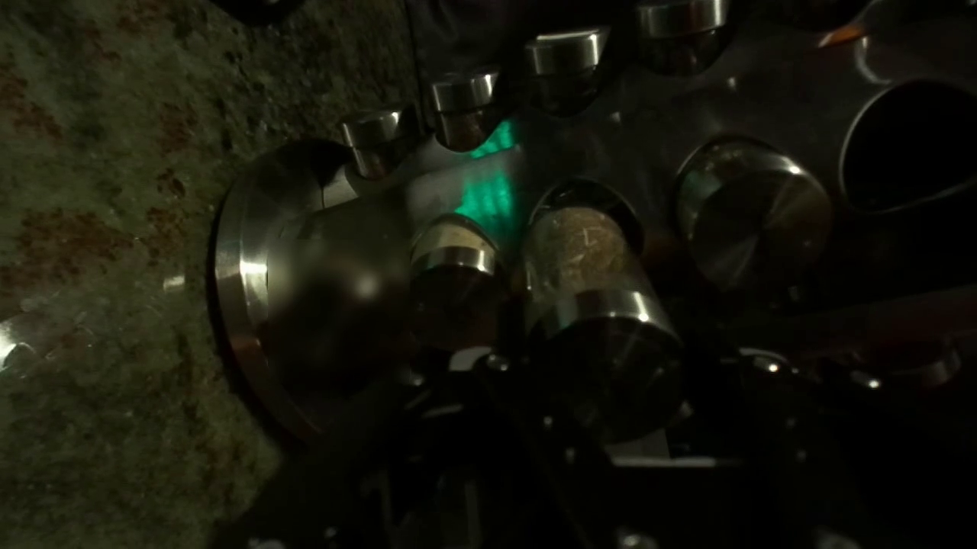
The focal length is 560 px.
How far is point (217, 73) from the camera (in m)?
0.31
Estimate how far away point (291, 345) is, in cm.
26.1
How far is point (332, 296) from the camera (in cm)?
24.0
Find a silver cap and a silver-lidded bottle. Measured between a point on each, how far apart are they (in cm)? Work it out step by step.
Silver cap: at (561, 52), depth ≈ 27.3 cm
Silver-lidded bottle: at (382, 132), depth ≈ 29.9 cm
Gap in the image plane ≈ 9.8 cm
Depth gap = 29.9 − 27.3 = 2.6 cm
Distance = √(gap in the image plane² + depth gap²) = √(9.8² + 2.6²) = 10.1 cm
